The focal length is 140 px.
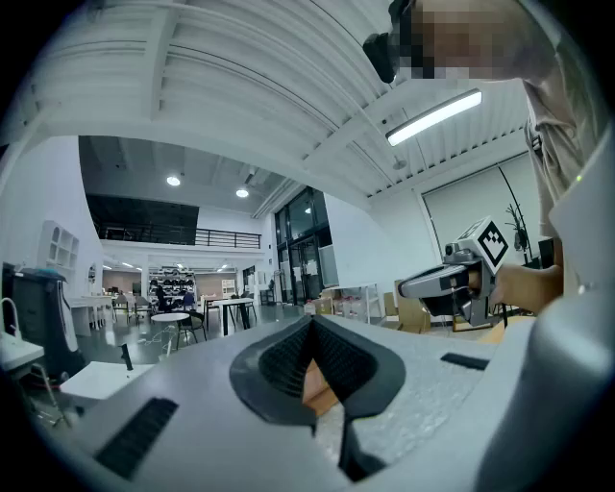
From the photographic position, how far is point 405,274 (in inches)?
102.85

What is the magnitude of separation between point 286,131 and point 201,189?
6.960m

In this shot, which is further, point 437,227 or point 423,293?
point 437,227

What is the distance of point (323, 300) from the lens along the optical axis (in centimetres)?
331.7

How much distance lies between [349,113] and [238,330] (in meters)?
4.386

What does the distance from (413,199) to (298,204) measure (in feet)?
15.043

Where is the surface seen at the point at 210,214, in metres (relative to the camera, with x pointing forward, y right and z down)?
(6.382, -4.853, -1.459)

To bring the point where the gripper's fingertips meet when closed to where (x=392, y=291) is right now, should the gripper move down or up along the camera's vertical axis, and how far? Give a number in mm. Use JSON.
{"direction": "down", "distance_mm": 969}

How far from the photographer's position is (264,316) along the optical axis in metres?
4.237

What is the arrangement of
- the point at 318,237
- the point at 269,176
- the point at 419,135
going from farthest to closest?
the point at 269,176
the point at 318,237
the point at 419,135

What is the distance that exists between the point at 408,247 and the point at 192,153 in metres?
7.858

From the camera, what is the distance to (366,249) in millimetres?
3311

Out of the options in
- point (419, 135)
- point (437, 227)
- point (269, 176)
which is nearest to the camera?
point (419, 135)

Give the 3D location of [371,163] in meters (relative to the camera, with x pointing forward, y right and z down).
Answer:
(2.083, 1.027, -1.309)

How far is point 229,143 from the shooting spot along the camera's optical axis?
120.2cm

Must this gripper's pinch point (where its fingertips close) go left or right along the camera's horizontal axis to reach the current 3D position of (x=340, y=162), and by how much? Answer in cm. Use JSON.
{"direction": "right", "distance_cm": 48.3}

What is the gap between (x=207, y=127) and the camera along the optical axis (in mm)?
1028

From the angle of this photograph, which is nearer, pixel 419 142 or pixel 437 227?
pixel 419 142

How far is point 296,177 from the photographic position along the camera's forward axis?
191.5 centimetres

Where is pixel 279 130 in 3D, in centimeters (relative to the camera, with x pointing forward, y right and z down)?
(139.9, -33.4, -130.8)

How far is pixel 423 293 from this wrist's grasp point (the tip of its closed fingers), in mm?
186

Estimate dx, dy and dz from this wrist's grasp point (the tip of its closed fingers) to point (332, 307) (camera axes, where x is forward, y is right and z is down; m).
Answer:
(3.189, 0.560, 1.465)

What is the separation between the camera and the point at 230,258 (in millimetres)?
6745

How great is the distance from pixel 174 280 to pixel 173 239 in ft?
6.336

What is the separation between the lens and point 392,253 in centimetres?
284.3

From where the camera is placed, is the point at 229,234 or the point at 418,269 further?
the point at 229,234

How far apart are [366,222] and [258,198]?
6.043 metres
